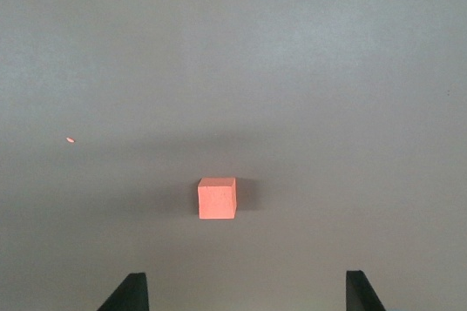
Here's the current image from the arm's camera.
Find the orange block and give the pixel. (216,199)
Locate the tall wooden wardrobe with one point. I can't find the tall wooden wardrobe in this picture.
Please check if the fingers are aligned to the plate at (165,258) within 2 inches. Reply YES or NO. I don't see a plate.
